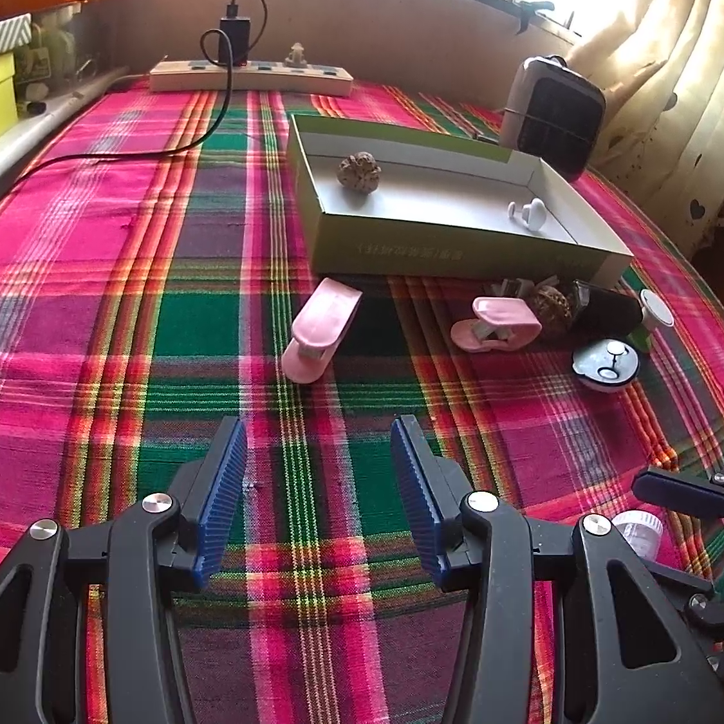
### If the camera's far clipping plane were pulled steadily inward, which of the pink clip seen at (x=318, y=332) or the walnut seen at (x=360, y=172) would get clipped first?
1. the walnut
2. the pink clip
1

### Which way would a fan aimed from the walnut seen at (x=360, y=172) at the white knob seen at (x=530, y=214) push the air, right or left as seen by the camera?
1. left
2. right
2

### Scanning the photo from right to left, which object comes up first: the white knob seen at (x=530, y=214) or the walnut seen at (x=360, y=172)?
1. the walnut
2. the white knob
2

